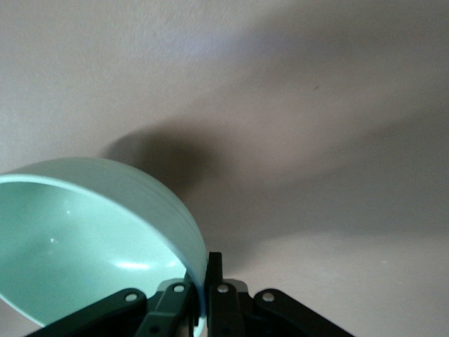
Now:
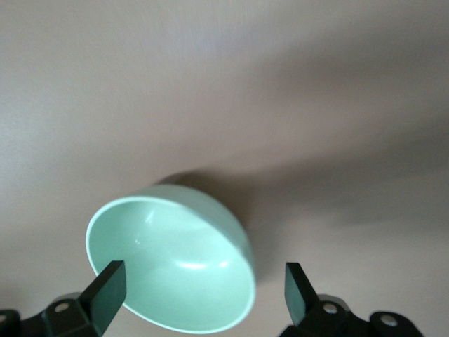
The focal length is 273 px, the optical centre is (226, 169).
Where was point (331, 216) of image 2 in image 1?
[273, 197]
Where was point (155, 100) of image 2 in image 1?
[51, 72]
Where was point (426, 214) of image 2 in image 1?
[382, 187]
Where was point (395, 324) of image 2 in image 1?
on the gripper
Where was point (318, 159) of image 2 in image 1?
[246, 128]
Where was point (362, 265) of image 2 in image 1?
[317, 252]
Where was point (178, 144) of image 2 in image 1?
[88, 124]
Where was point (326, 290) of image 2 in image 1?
[282, 281]
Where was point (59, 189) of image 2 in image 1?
out of view
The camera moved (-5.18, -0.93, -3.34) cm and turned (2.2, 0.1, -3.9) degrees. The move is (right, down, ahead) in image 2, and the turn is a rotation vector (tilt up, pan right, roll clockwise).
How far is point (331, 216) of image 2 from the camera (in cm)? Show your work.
Match in image 1: (273, 197)
Lens distortion: small
With the camera's turn undone = (273, 197) rotated by (-2.2, -0.1, 3.9) degrees = (270, 211)
Shift in x = 270 - 331 = -61 px
Pixels from centre = 270 - 226 = 44 px
Depth = (focal length * move right - pixels from centre * move ahead) / shift = (273 * (-5.18) - 44 * (-3.34)) / (-61) = (-1414.14 - (-146.96)) / (-61) = -1267.18 / (-61) = 20.8 cm
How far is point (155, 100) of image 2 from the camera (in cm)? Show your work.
Match in image 1: (51, 72)
Lens distortion: small
With the camera's turn undone = (51, 72) rotated by (-2.2, -0.1, 3.9) degrees = (59, 72)
Shift in x = 59 - 155 = -96 px
Pixels from centre = 59 - 226 = -167 px
Depth = (focal length * move right - pixels from centre * move ahead) / shift = (273 * (-5.18) - (-167) * (-3.34)) / (-96) = (-1414.14 - 557.78) / (-96) = -1971.92 / (-96) = 20.5 cm
